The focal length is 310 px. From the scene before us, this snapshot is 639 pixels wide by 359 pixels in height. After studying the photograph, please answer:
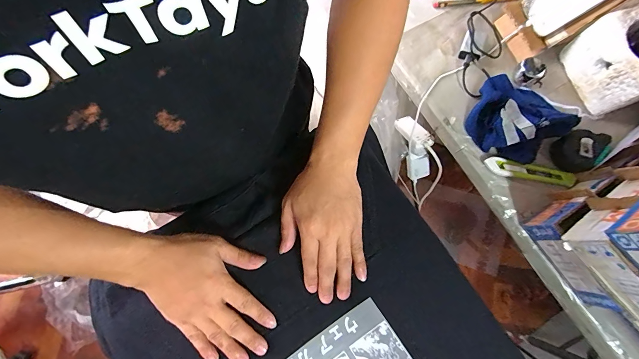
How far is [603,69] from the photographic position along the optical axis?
1.770 ft

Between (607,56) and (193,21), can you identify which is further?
(607,56)

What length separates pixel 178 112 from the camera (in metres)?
0.250

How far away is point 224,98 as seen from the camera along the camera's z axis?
0.267 m

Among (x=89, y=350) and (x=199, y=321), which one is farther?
(x=89, y=350)

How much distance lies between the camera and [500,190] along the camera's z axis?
0.553 m

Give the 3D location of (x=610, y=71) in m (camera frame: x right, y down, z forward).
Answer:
(0.493, -0.183, 0.529)

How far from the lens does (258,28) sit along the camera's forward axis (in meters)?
0.217

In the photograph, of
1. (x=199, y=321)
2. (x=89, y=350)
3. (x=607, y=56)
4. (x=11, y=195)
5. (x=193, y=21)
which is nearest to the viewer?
(x=193, y=21)

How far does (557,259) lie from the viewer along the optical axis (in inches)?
19.82

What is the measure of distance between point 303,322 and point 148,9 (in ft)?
1.129

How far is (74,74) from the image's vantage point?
0.577 feet

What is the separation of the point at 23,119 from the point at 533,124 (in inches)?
24.99

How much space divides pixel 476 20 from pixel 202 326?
0.716m

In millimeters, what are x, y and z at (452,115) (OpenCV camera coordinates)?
(246, -118, 578)

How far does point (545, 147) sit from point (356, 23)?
473 millimetres

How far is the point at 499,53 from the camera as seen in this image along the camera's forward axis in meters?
0.598

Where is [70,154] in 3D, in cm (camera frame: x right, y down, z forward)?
(-17.8, -1.8, 22.3)

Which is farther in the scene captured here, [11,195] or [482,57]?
[482,57]

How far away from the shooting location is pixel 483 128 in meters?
0.575

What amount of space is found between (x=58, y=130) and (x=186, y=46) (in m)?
0.097

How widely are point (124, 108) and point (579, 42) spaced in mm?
736

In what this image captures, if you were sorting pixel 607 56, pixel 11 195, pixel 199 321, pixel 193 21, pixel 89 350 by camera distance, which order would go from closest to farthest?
pixel 193 21 < pixel 11 195 < pixel 199 321 < pixel 607 56 < pixel 89 350
